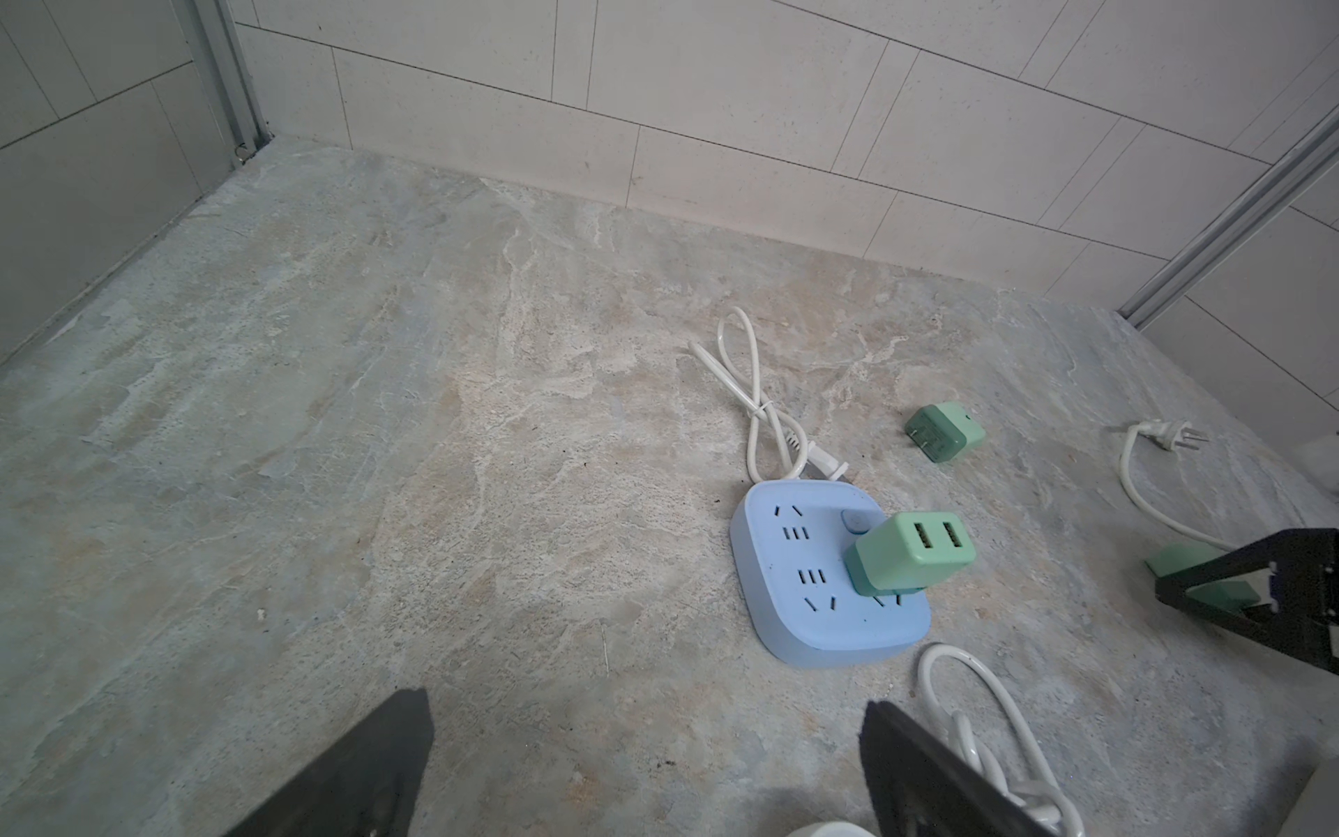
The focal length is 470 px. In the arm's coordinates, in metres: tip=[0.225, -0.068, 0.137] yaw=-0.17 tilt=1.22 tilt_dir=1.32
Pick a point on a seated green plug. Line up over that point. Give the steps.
Seated green plug: at (913, 550)
Where the gripper would land: (568, 813)
Error right in the image ≈ 0.143 m
Error up in the image ≈ 0.087 m
Image right, in the arm's axes = (cos(yaw), sin(yaw)) = (cos(-0.17), sin(-0.17)) = (0.986, -0.169)
Image up, in the arm's axes = (-sin(yaw), cos(yaw)) = (0.169, 0.986)
Move = error right × image right + error up × image up = 0.143 × (0.986, -0.169) + 0.087 × (0.169, 0.986) = (0.156, 0.062) m
New position = tip + move = (0.225, -0.068) + (0.156, 0.062) = (0.381, -0.006) m
Distance to move = √(0.156² + 0.062²) = 0.168 m
Lined up already (within 0.02 m)? 0.168 ≥ 0.02, so no
